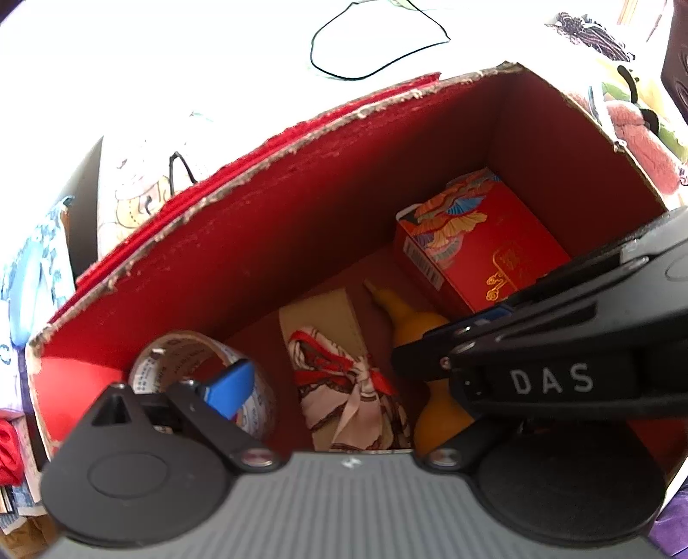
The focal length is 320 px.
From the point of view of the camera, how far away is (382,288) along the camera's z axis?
0.704ft

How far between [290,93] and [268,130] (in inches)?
2.53

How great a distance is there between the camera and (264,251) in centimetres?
15.3

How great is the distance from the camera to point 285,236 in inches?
5.96

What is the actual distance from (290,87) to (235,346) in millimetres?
289

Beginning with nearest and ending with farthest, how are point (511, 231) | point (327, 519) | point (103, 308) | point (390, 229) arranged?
point (327, 519) < point (103, 308) < point (511, 231) < point (390, 229)

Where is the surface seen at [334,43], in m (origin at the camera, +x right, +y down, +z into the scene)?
(-0.023, -0.330, 0.345)

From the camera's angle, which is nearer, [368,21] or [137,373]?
[137,373]

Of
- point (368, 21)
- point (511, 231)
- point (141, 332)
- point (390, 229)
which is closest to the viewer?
point (141, 332)

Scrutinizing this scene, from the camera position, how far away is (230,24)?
13.26 inches

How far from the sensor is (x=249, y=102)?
0.313 m

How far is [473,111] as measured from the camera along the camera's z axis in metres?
0.141

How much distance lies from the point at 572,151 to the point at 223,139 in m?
0.313

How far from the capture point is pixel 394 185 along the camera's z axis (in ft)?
0.546

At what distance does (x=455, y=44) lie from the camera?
0.326 metres

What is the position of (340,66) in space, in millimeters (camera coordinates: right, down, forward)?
(-14, -265, 322)

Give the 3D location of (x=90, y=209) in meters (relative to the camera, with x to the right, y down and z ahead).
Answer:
(-0.377, -0.108, 0.336)

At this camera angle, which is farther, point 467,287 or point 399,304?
point 399,304

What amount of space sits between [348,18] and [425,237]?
43.8 centimetres

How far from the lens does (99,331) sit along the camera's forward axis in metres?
0.119

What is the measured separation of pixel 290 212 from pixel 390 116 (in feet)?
0.199

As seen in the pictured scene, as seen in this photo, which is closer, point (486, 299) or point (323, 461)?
point (323, 461)

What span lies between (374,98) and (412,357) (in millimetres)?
107
